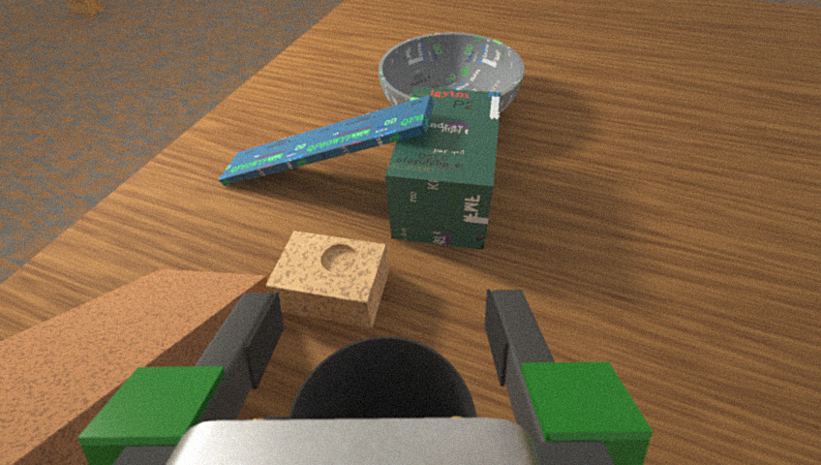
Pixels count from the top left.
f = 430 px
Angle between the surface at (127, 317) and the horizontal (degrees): 36°
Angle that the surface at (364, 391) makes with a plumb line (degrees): 2°
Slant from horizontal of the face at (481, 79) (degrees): 39°
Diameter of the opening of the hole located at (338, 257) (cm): 2.7 cm
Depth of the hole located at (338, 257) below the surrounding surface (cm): 0.6 cm
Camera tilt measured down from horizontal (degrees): 49°
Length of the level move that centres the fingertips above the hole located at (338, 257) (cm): 13.8 cm
